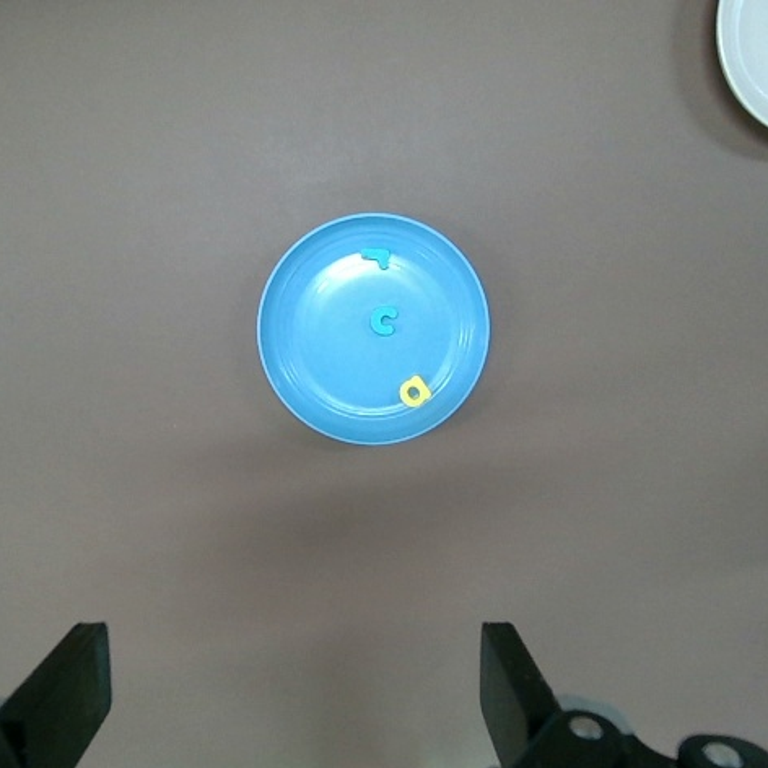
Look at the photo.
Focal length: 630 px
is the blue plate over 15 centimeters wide Yep
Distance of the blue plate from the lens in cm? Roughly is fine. 55
